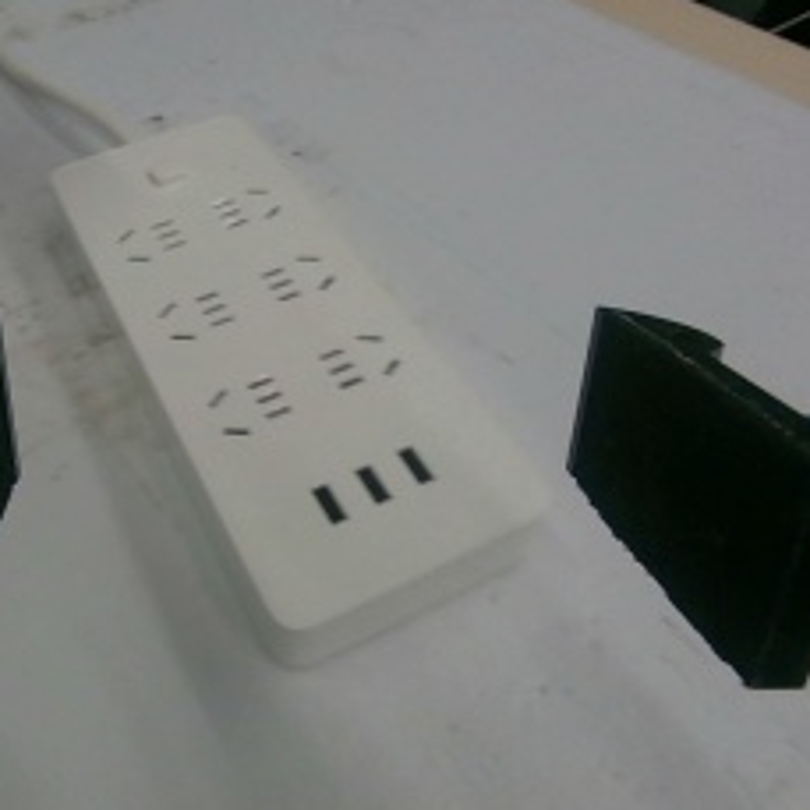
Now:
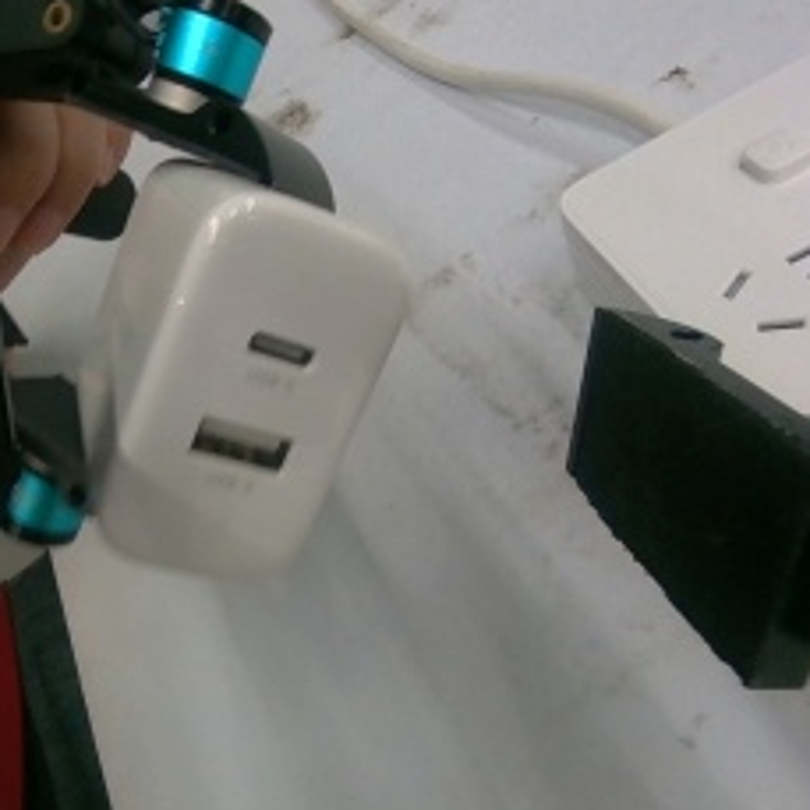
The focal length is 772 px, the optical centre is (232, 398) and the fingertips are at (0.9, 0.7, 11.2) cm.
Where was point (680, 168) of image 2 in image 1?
[121, 169]
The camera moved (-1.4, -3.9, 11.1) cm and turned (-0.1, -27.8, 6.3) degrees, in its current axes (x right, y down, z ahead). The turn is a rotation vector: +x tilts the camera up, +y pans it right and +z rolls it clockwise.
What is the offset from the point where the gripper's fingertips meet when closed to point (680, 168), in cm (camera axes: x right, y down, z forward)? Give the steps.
Same point in image 1: (121, 169)
Lens distortion: small
Corrected for the turn = (121, 169) rotated by (0.1, 27.8, -6.3) degrees = (480, 150)
Disparity in x = 480 − 680 = -200 px
Pixels from centre = 480 − 232 = 248 px
Depth = (focal length × move right − pixels from centre × move ahead) / disparity = (772 × (-1.4) − 248 × 11.1) / (-200) = (-1080.8 − 2752.8) / (-200) = -3833.6 / (-200) = 19.2 cm
Right of the camera ≈ 11.3 cm
Down from the camera ≈ -5.8 cm
Offset = (right, down, depth) − fingertips = (11.3, -5.8, 19.2) − (0.9, 0.7, 11.2) = (10.4, -6.5, 8.0) cm
Between the fingers? no
